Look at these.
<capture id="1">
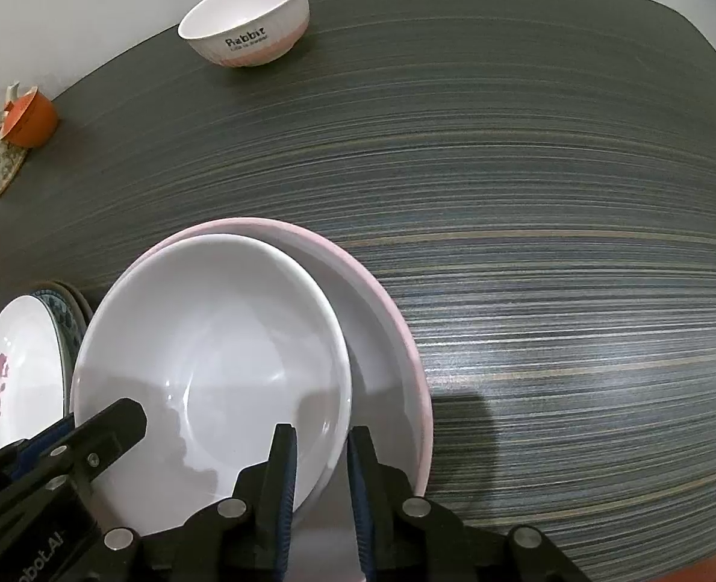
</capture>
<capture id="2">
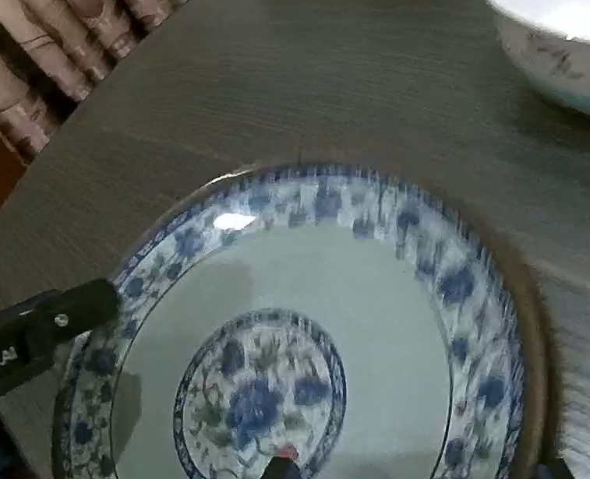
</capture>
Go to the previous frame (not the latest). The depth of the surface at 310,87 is twenty-five centimetres.
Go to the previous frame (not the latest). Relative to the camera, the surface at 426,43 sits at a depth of twenty-five centimetres.
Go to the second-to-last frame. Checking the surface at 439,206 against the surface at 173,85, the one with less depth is the surface at 439,206.
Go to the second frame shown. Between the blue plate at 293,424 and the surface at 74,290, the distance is ten centimetres.
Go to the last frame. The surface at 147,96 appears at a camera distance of thirty-seven centimetres.
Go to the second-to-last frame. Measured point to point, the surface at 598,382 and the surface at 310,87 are twenty-seven centimetres apart.
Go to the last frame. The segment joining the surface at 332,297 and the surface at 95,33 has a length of eighty-four centimetres.
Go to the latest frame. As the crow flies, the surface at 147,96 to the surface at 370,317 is thirty centimetres.
